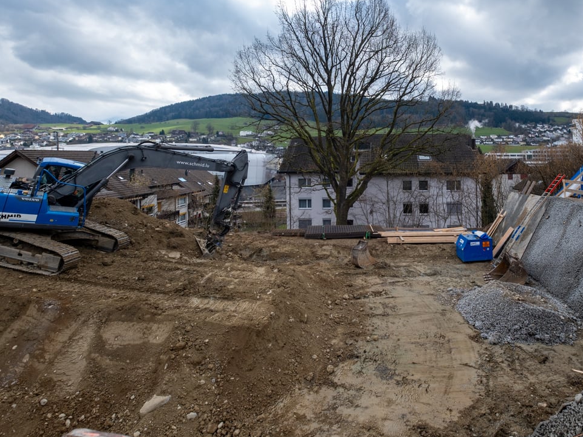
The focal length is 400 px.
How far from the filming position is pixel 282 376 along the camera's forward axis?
6.35 metres

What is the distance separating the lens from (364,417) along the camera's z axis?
18.0ft

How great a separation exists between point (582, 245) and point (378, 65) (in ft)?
44.4

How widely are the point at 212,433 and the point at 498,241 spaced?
12.9m

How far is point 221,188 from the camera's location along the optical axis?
1083cm

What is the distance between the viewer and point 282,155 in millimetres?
27743

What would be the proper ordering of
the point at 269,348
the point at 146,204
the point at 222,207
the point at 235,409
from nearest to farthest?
the point at 235,409, the point at 269,348, the point at 222,207, the point at 146,204

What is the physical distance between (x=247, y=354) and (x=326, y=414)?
1.51 metres

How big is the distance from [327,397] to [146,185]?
25.3 m

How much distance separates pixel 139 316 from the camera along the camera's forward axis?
7.03 m

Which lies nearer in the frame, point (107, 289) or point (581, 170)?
point (107, 289)

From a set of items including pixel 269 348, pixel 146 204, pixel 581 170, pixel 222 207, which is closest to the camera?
pixel 269 348

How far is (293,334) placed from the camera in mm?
7281

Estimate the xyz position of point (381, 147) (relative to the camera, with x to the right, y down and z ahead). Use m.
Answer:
(4.81, -3.81, 21.49)

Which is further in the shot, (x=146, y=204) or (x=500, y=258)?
(x=146, y=204)

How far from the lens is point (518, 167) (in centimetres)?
2913

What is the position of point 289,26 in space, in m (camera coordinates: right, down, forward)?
(-0.10, -9.70, 20.09)

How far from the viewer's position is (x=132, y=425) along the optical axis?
209 inches

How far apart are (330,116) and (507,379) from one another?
17.6m

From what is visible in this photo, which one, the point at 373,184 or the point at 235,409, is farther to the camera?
the point at 373,184

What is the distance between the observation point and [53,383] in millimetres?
5919

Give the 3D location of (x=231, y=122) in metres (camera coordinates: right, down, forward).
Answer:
(-11.42, -18.28, 76.04)

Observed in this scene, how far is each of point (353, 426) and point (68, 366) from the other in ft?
14.1
